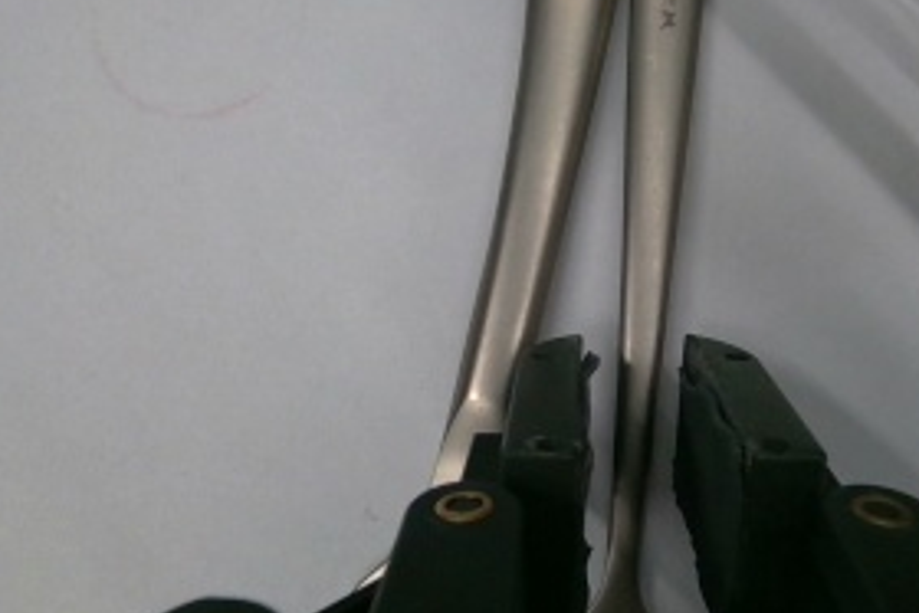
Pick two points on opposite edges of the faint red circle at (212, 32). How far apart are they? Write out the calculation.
Actual size ~ 3.6 cm
Edges: (96, 32), (293, 32)
Apparent size = 293 - 96 = 197 px
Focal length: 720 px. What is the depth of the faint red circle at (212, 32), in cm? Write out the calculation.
Distance from the camera = focal length * actual size / apparent size = 720 * 3.6 / 197 = 13.2 cm
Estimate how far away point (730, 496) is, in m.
0.07
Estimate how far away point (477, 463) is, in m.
0.08
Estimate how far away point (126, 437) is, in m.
0.12
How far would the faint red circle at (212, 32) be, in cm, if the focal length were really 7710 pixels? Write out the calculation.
Distance from the camera = focal length * actual size / apparent size = 7710 * 3.6 / 197 = 140.9 cm
